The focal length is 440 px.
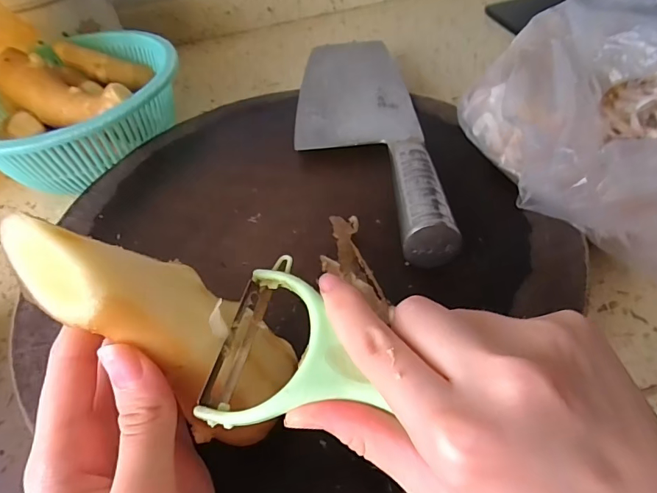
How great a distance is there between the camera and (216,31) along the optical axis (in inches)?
23.46

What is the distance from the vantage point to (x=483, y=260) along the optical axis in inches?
9.64

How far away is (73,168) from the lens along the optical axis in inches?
13.99

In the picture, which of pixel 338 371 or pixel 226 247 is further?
pixel 226 247

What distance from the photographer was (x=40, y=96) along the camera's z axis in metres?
0.379

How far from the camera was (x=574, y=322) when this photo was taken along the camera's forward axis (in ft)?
0.420

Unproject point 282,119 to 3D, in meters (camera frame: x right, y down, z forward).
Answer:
(-0.037, -0.104, 0.362)

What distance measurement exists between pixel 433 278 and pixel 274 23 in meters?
0.495

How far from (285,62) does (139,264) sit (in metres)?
0.440

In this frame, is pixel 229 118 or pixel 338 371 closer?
pixel 338 371

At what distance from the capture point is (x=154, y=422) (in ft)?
0.478

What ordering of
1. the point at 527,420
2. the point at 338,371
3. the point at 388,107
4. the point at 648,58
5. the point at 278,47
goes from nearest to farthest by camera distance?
the point at 527,420, the point at 338,371, the point at 648,58, the point at 388,107, the point at 278,47

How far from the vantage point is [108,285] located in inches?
5.48

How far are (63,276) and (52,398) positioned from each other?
0.044 metres

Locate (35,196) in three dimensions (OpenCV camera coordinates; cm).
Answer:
(-26.4, -4.5, 41.3)

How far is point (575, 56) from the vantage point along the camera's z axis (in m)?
0.267

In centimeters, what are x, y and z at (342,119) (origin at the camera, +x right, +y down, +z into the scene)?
(1.2, -10.0, 34.7)

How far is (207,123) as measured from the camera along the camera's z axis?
15.00 inches

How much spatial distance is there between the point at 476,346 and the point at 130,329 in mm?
108

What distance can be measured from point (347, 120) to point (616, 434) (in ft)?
0.926

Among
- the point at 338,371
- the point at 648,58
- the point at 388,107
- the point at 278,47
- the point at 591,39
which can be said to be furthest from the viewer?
the point at 278,47

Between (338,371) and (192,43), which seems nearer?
(338,371)
